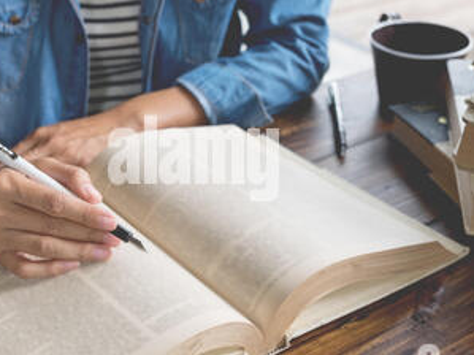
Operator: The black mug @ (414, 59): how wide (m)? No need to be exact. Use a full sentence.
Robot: A gripper closing on the black mug @ (414, 59) needs an opening of about 0.08 meters.
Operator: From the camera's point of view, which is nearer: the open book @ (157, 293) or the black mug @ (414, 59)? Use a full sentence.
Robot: Looking at the open book @ (157, 293) and the black mug @ (414, 59), the camera sits closer to the open book.
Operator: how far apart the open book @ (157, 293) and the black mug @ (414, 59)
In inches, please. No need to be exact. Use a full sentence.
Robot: The Euclidean distance from the open book @ (157, 293) to the black mug @ (414, 59) measures 13 inches.
